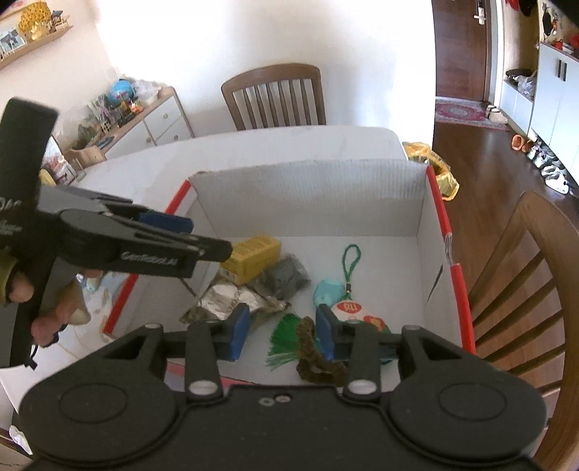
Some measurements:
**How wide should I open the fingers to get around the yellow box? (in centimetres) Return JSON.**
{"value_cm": 4.0}

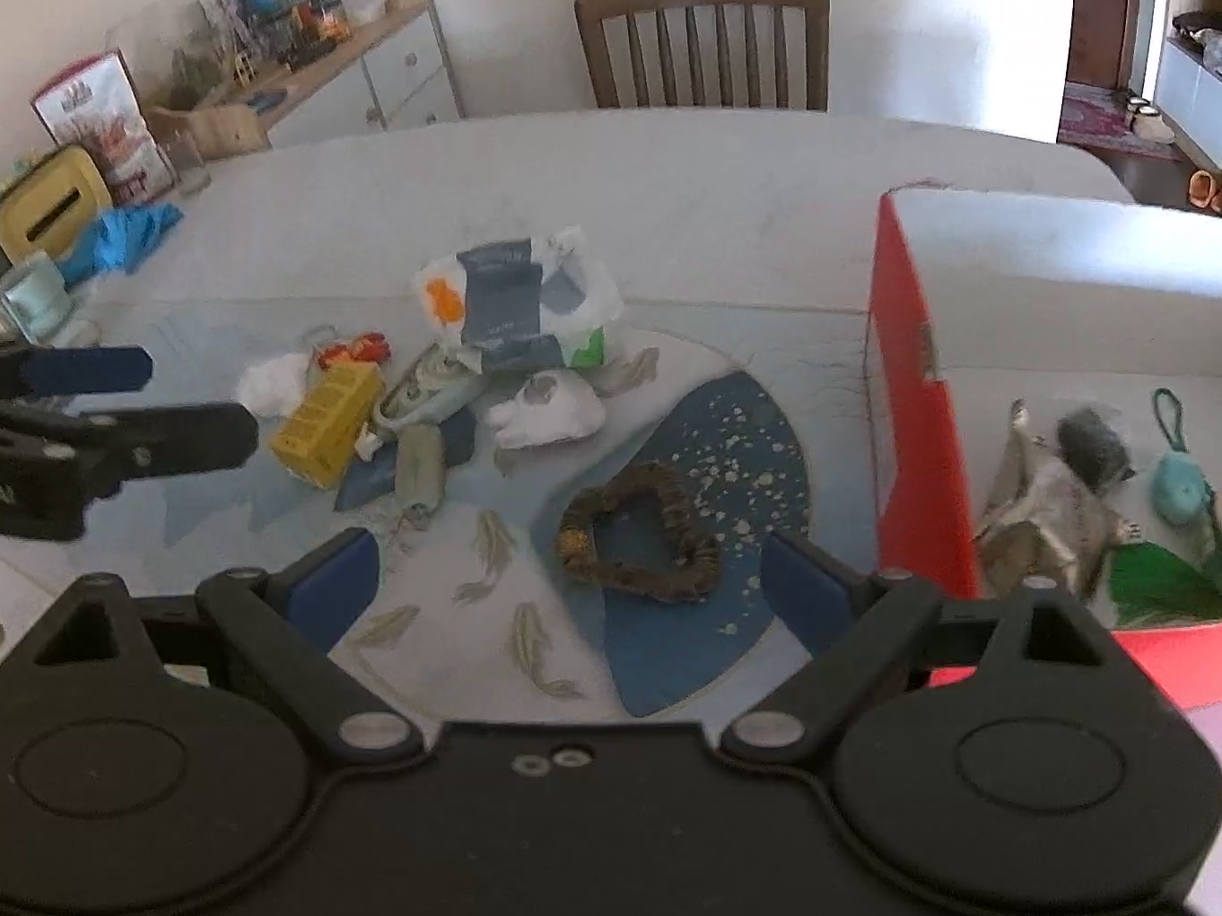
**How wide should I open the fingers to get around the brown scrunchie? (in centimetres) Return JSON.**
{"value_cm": 5.7}

